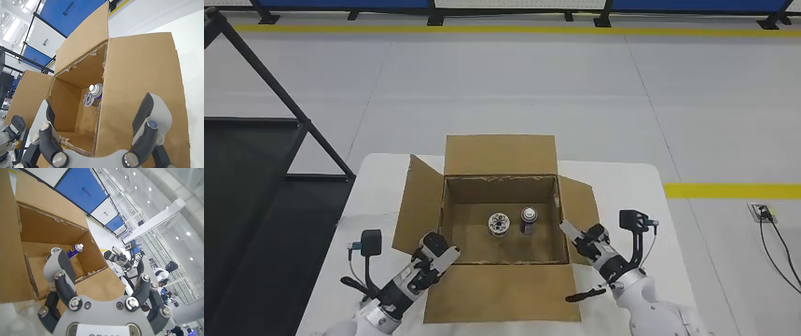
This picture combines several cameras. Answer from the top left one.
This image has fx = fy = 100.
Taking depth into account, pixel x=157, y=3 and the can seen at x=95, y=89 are 171.7 cm apart.
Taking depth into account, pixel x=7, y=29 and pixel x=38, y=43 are 195.8 cm apart.
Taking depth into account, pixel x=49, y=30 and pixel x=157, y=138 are 345.0 cm apart.
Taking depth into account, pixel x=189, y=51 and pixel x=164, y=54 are 15.0 cm apart.
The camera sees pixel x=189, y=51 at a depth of 24.2 cm.
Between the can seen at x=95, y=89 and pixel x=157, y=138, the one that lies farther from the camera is the can seen at x=95, y=89.
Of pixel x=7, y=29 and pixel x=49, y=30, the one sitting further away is pixel x=7, y=29.
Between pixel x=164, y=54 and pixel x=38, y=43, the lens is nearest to pixel x=164, y=54.
